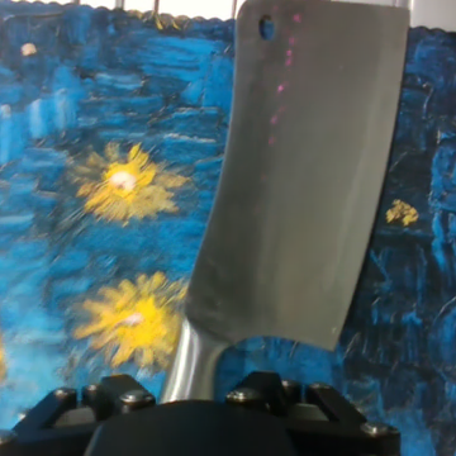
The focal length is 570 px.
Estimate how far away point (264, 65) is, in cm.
28.4
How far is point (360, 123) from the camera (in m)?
0.29
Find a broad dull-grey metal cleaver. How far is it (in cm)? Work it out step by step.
Location: (319, 61)
Opposite edges: (218, 192), (372, 222)
Apparent size = √((372 - 218)² + (222 - 192)²) = 157 px
Actual size ≈ 8.0 cm
Depth = focal length × actual size / apparent size = 570 × 8.0 / 157 = 29.0 cm
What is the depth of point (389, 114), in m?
0.29
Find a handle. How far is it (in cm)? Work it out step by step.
Location: (202, 347)
Opposite edges: (174, 360), (214, 372)
Apparent size = √((214 - 174)² + (372 - 360)²) = 42 px
Actual size ≈ 2.1 cm
Depth = focal length × actual size / apparent size = 570 × 2.1 / 42 = 28.5 cm
